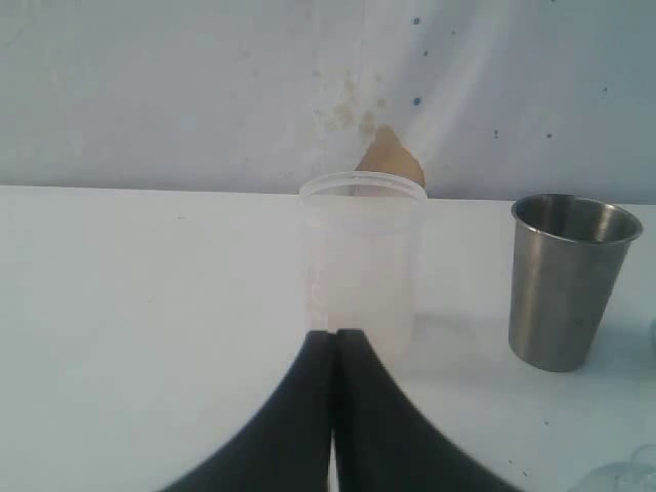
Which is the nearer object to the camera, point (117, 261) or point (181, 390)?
point (181, 390)

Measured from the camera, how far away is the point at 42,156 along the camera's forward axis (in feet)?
2.427

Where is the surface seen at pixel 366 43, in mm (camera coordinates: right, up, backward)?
(51, 232, -653)

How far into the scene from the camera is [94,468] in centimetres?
32.0

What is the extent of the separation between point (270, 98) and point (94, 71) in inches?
9.25

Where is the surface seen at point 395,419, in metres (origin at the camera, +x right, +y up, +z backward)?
(0.011, -0.030, -0.078)

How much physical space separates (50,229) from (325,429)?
64.6 centimetres

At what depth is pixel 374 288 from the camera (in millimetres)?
383

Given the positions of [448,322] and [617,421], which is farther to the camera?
[448,322]

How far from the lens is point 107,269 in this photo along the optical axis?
543 mm

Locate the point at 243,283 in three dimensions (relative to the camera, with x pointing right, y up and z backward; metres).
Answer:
(-0.086, -0.062, -0.519)

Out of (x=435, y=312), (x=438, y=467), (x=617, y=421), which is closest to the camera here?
(x=438, y=467)

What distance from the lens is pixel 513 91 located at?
0.678m

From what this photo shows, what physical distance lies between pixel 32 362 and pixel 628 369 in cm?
47.6

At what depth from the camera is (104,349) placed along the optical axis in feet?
1.395

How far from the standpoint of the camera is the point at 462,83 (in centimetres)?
67.5

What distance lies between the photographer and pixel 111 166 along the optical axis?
2.442 ft

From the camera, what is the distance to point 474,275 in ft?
1.766

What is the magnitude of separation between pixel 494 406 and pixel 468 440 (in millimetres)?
41

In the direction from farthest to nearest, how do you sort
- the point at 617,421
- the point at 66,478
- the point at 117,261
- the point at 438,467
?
1. the point at 117,261
2. the point at 617,421
3. the point at 66,478
4. the point at 438,467

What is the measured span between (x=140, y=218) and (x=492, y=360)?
1.526 ft

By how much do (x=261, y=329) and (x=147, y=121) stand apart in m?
0.401
